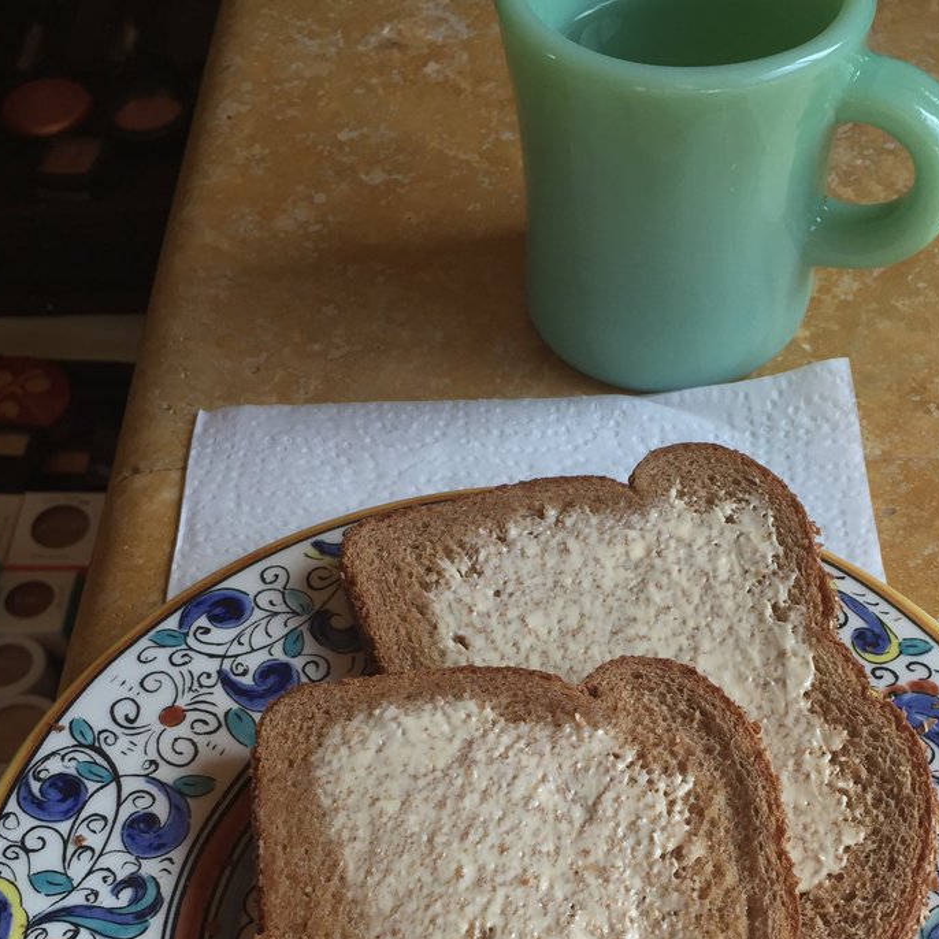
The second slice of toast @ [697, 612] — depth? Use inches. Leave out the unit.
14.8
